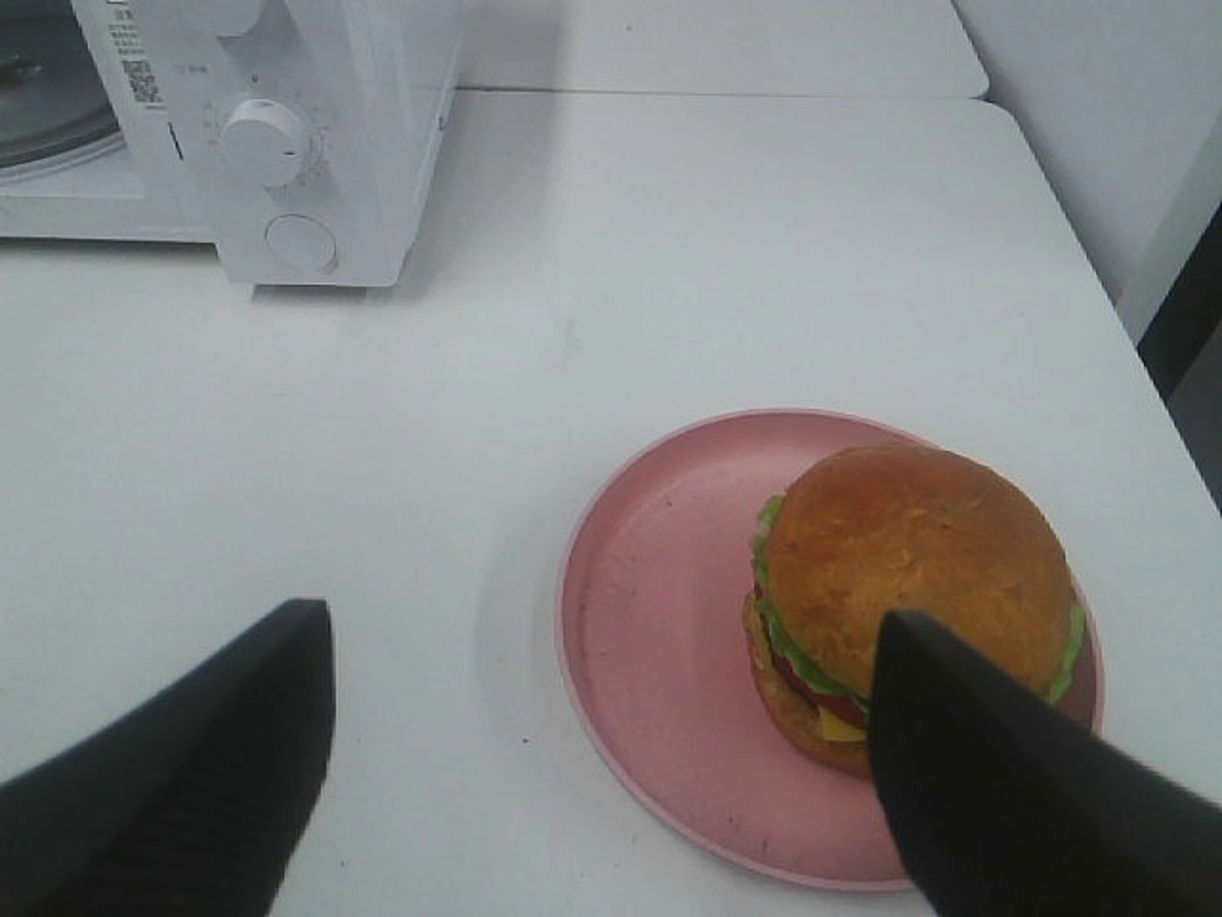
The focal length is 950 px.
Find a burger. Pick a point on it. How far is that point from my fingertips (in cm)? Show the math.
Where the fingertips would meet: pixel (613, 672), depth ~ 12.0 cm
Burger: pixel (917, 575), depth ~ 28.2 cm
Ahead = object depth - fingertip depth = 28.2 - 12.0 = 16.2 cm
Right of the fingertips ~ 9.0 cm
Down from the fingertips ~ 1.3 cm
Total distance = sqrt(ahead**2 + right**2 + down**2) = sqrt(16.2**2 + 9.0**2 + 1.3**2) = 18.6 cm
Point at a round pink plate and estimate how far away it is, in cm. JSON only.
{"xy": [648, 610], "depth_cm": 39.4}
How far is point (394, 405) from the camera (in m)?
0.484
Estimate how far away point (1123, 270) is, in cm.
56.9
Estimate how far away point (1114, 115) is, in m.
0.577
